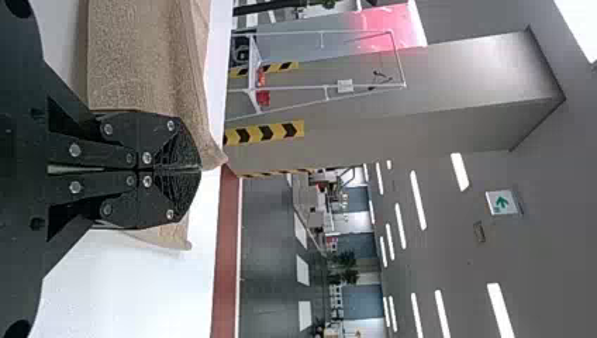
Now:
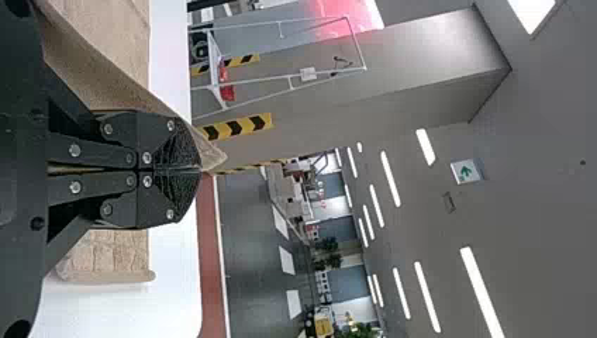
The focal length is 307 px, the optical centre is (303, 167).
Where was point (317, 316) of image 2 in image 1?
[327, 331]
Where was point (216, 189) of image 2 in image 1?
[241, 191]
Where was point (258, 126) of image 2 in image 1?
[289, 133]
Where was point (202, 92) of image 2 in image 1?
[238, 94]
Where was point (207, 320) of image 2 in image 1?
[217, 321]
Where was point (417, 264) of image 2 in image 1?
[438, 292]
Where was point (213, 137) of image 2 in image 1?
[244, 140]
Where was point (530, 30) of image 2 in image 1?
[591, 59]
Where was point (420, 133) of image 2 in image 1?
[455, 157]
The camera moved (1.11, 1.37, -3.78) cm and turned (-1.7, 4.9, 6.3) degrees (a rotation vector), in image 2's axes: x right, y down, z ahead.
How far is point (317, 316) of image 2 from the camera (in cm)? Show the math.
Match in image 1: (327, 331)
Lens distortion: small
Without the rotation = (327, 331) rotated by (1.7, -4.9, -6.3) degrees = (318, 317)
Disparity in x = 318 − 317 = 1 px, too small to triangulate
Estimated depth ≈ 811.5 cm
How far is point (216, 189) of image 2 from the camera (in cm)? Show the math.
Match in image 1: (241, 191)
Lens distortion: small
Without the rotation = (241, 191) rotated by (1.7, -4.9, -6.3) degrees = (216, 191)
Disparity in y = 191 − 189 = 2 px, too small to triangulate
Estimated depth ≈ 324.6 cm
